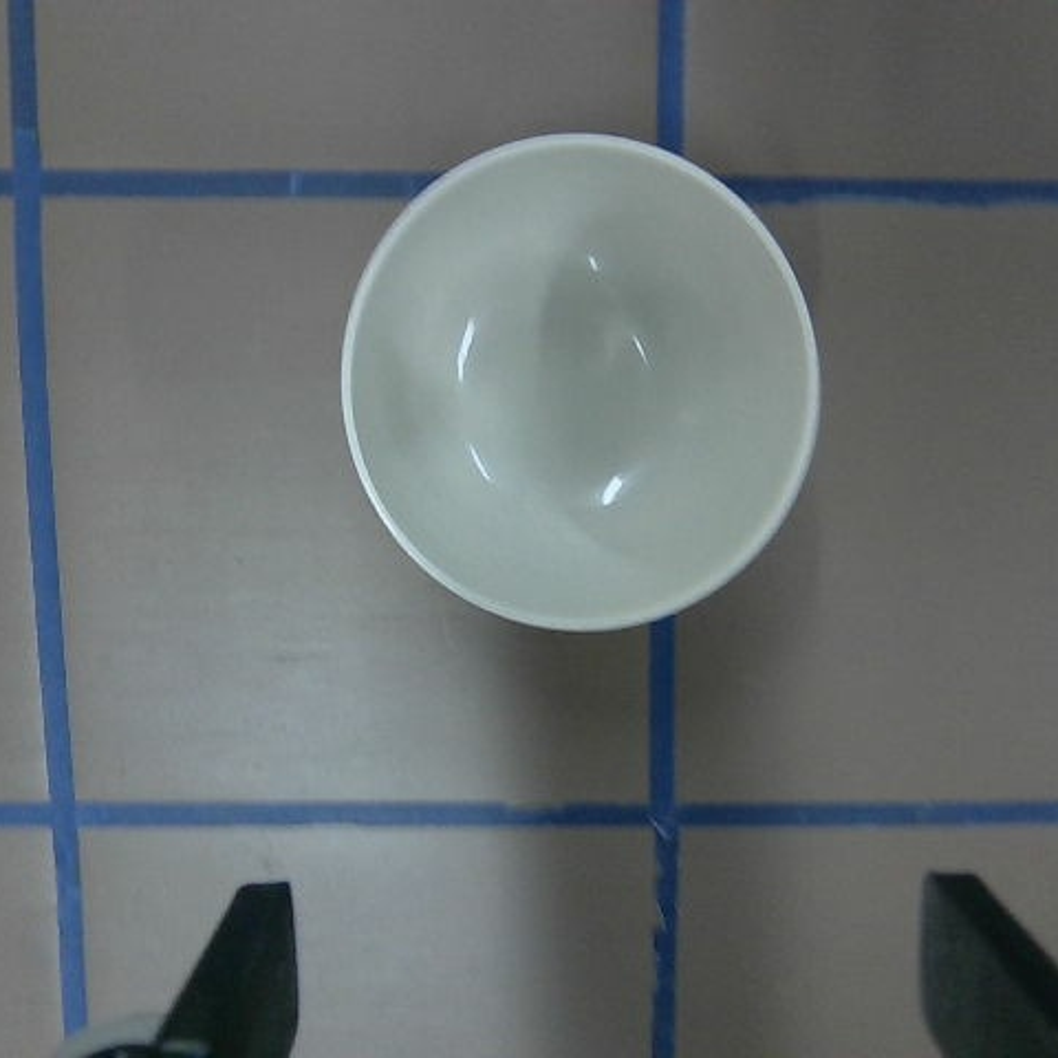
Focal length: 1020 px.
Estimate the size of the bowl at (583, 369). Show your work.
Actual size: about 15.9 cm
Opposite edges: (579, 135), (579, 629)
Apparent size = 629 - 135 = 494 px
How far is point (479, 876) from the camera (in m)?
0.399
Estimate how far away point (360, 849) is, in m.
0.397
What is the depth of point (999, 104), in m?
0.366
